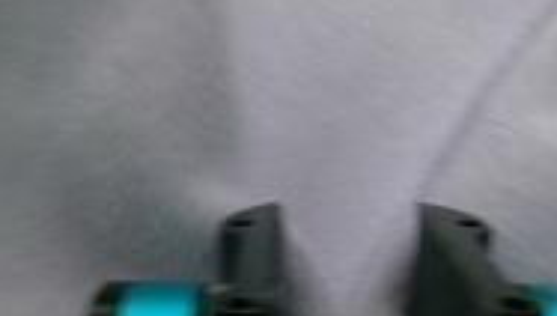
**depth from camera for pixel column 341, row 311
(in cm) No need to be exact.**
10 cm

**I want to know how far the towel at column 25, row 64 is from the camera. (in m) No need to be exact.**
0.11 m

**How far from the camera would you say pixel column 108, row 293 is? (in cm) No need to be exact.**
8 cm

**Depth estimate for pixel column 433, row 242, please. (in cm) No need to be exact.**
9 cm

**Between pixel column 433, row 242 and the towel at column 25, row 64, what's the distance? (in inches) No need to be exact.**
3 in

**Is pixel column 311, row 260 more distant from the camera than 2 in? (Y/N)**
Y

